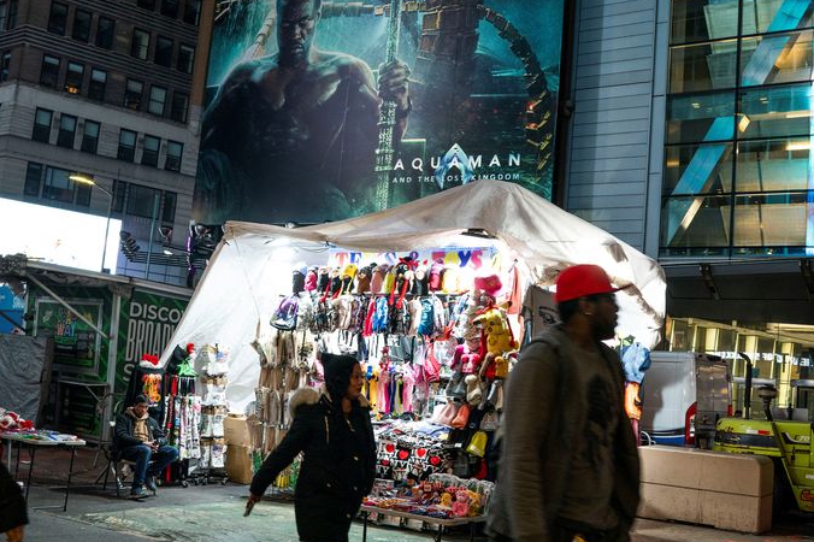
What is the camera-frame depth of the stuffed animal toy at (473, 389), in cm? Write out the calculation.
Opposite edges: (472, 374), (475, 405)
Actual size parallel to the image plane ≈ 35.5 cm
Size in pixels = √((475 − 472)² + (405 − 374)²) = 31 px
Focal length ≈ 920 px
Depth = focal length × actual size / size in pixels = 920 × 35.5 / 31 = 1053.5 cm
